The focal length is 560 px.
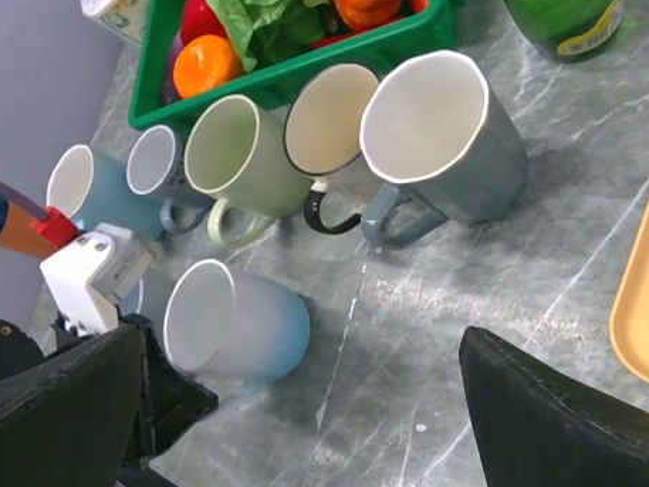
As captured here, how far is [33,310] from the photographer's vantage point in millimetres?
771

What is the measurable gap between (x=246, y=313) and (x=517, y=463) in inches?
12.83

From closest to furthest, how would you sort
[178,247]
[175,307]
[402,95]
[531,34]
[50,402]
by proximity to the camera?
1. [50,402]
2. [402,95]
3. [531,34]
4. [175,307]
5. [178,247]

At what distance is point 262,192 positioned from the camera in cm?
47.3

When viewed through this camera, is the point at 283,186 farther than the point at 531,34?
Yes

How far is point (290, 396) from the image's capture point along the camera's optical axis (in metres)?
0.464

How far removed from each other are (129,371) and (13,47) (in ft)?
2.445

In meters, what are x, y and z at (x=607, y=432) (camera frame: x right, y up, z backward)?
(0.040, -0.027, -0.078)

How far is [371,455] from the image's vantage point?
40.7cm

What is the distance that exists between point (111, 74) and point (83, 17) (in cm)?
8.3

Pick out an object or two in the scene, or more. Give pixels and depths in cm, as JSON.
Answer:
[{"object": "pale blue mug", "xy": [242, 323], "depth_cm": 41.1}]

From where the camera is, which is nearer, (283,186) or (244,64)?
(283,186)

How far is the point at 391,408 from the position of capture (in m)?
0.409

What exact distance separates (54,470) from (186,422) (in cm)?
32.0

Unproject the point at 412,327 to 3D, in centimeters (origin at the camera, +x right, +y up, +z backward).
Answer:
(6.6, -6.3, -41.8)

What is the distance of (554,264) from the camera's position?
1.218 feet

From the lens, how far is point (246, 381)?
1.494ft

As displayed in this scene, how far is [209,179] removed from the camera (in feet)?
1.644
